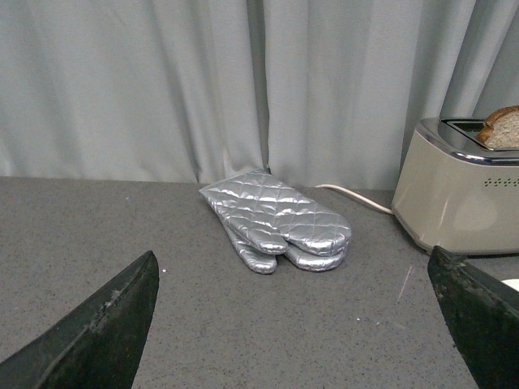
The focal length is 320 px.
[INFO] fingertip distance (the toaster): 44.4 centimetres
